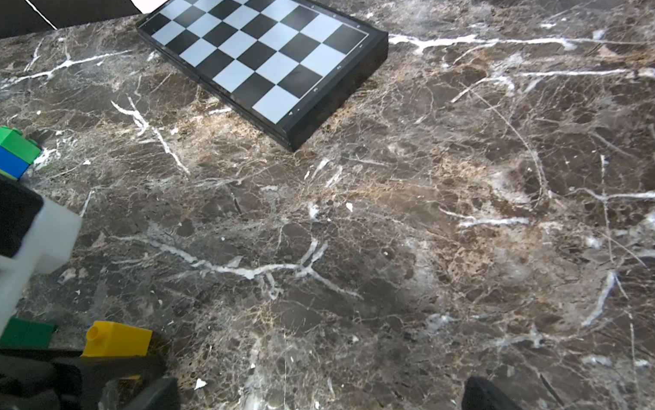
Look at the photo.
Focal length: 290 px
* **distant one of the spot at pixel x=204, y=6, the spot at pixel x=652, y=101:** the spot at pixel x=204, y=6
* **more distant of the spot at pixel x=578, y=385 / the spot at pixel x=37, y=82:** the spot at pixel x=37, y=82
* **which farther the spot at pixel x=332, y=66 vs the spot at pixel x=337, y=338:** the spot at pixel x=332, y=66
* **dist the spot at pixel x=204, y=6 to the spot at pixel x=332, y=66:** 20 centimeters
* **the spot at pixel x=333, y=122 depth (from camera):** 29 centimeters
* **the spot at pixel x=652, y=101 ↔ the spot at pixel x=37, y=82 distance:** 68 centimeters
